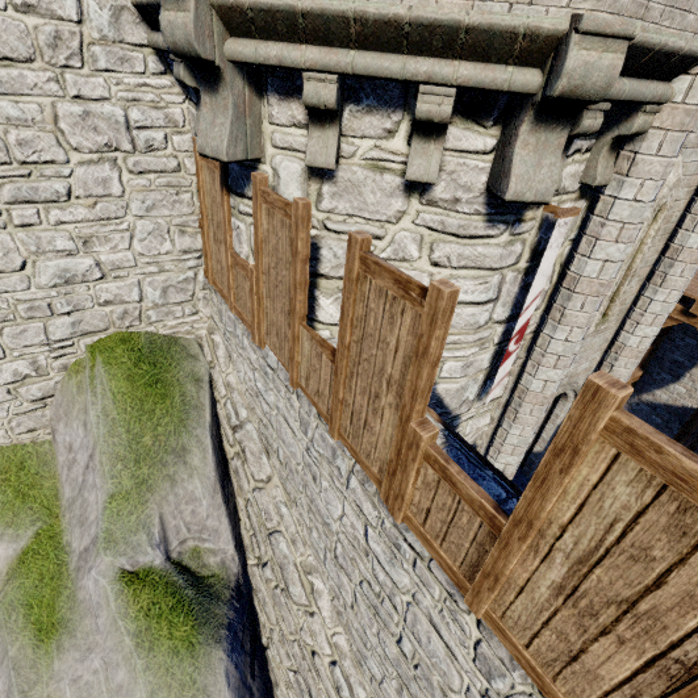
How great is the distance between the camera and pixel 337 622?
6.04 meters

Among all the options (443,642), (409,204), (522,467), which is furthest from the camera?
(522,467)

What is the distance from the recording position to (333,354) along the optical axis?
4138 millimetres

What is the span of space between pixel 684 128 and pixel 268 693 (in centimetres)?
1091

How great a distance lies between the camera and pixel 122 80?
5.40 m

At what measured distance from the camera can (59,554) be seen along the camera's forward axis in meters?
6.54

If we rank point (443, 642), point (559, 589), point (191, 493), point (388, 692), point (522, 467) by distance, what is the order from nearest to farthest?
point (559, 589) → point (443, 642) → point (388, 692) → point (191, 493) → point (522, 467)

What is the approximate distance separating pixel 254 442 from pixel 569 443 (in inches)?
224

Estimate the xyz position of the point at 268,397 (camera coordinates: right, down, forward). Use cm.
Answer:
(-119, 73, 615)

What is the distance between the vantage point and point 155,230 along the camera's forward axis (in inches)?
257

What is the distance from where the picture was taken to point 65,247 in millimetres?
5954

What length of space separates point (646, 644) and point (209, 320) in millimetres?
7359

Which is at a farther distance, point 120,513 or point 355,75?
point 120,513

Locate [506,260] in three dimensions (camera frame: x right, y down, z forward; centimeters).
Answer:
(189, -105, 515)

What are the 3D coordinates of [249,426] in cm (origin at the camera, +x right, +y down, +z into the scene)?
(-171, 133, 708)

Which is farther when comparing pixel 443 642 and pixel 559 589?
pixel 443 642

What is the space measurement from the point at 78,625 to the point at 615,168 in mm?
9623

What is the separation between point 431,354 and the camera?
2.87 meters

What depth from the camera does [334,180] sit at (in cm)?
473

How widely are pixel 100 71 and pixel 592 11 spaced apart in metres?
5.34

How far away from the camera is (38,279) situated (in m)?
5.96

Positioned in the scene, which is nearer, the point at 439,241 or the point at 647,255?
the point at 439,241

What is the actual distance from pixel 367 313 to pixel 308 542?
4.38 meters
